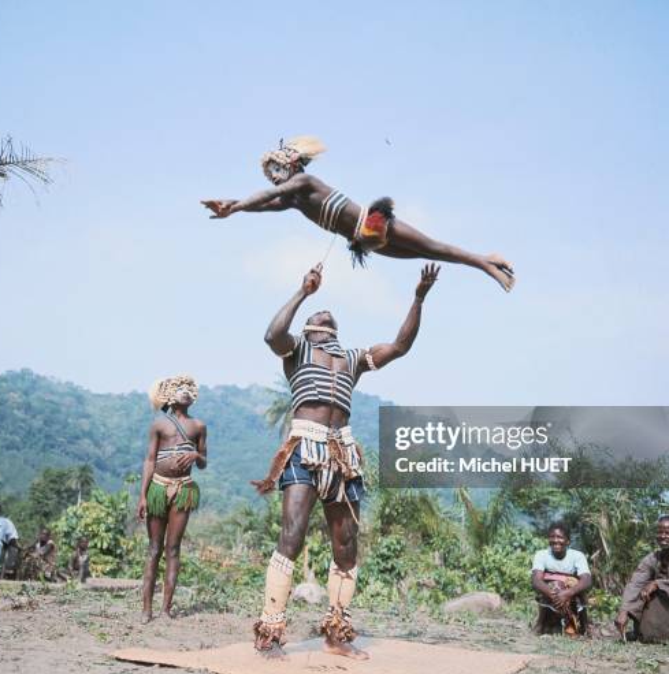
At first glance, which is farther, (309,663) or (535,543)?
(535,543)

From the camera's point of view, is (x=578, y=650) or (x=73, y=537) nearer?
(x=578, y=650)

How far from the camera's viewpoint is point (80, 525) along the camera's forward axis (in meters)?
16.3

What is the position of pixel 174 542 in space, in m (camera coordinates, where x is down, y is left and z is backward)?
(1.85, 1.44, -8.22)

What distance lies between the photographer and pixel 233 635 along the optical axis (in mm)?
7759

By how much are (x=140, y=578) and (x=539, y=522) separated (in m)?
7.72

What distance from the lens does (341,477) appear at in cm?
651

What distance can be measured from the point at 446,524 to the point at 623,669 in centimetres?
1127

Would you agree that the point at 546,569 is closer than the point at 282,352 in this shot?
No

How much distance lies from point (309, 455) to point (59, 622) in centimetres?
297

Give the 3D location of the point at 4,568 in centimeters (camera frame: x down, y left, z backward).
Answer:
(303, 432, -1190)

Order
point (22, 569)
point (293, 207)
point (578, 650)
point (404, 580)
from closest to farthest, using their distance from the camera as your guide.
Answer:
1. point (293, 207)
2. point (578, 650)
3. point (22, 569)
4. point (404, 580)

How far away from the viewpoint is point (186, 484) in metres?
8.26

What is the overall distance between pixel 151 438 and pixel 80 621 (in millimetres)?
1660

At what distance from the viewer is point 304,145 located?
6.18 m

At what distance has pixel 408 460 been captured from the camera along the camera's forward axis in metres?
20.1

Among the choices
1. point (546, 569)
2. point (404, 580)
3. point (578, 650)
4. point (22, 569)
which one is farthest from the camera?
point (404, 580)

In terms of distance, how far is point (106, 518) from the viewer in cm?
1631

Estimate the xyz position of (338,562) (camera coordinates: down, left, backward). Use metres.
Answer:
(1.63, -0.03, -6.64)

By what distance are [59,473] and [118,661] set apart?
1431 inches

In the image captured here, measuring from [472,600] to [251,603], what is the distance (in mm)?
3494

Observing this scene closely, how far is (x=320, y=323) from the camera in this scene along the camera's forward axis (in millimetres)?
7008

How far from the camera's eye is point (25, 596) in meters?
9.25
